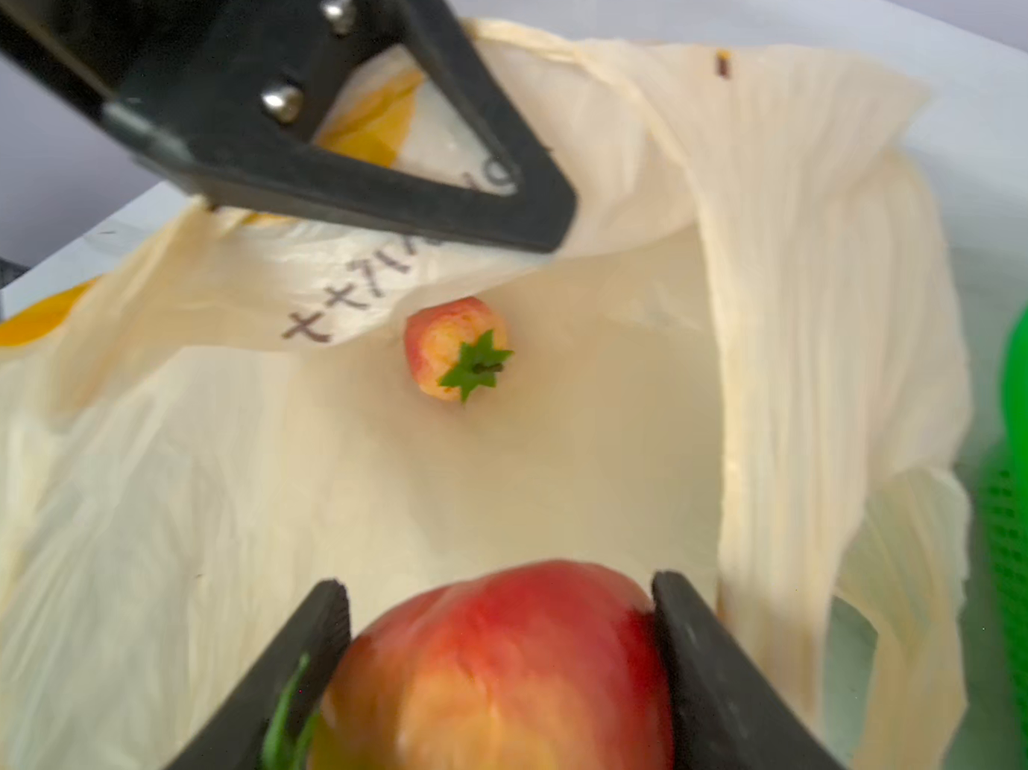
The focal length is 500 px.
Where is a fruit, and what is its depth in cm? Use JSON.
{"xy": [504, 675], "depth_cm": 6.1}
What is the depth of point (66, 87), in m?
0.090
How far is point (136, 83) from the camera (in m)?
0.088
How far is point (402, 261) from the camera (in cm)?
11.5
